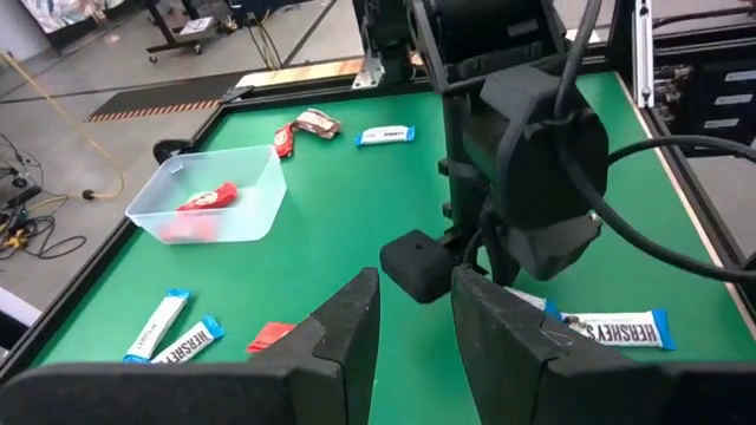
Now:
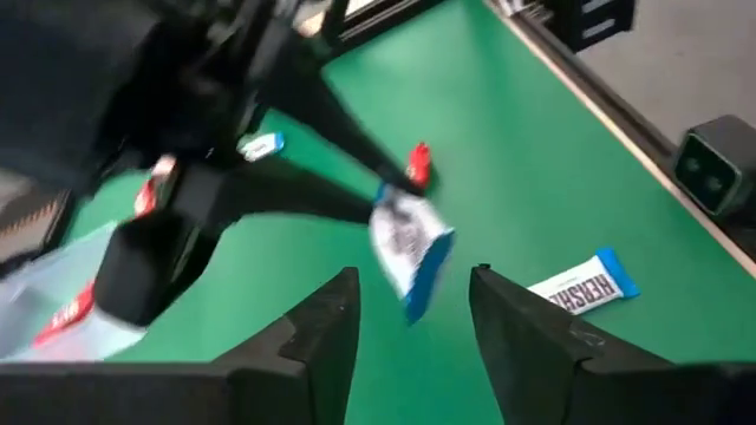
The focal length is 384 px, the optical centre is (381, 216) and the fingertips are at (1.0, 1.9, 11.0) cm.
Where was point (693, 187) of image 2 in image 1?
[750, 293]
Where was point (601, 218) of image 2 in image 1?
[664, 288]
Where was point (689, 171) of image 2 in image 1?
[750, 279]
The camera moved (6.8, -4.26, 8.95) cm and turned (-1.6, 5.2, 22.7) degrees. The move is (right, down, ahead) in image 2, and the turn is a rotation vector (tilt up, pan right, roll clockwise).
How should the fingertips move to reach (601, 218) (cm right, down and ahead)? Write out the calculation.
Same point in image 1: (664, 288)
Lens distortion: small
Corrected for the turn = (664, 288) rotated by (1.6, -5.2, -22.7) degrees = (617, 172)
Shift in y = 172 - 218 = -46 px
Pixels from centre = 172 - 216 = -44 px
Depth = (focal length * move down - pixels from centre * move ahead) / shift = (384 * (-4.26) - (-44) * 8.95) / (-46) = (-1635.84 - (-393.8)) / (-46) = -1242.04 / (-46) = 27.0 cm
Right of the camera: about 15.7 cm
Down from the camera: about 0.2 cm
Offset = (right, down, depth) - fingertips = (15.7, 0.2, 27.0) - (1.0, 1.9, 11.0) = (14.7, -1.7, 16.0) cm
Would the fingertips close on that exact spot? no
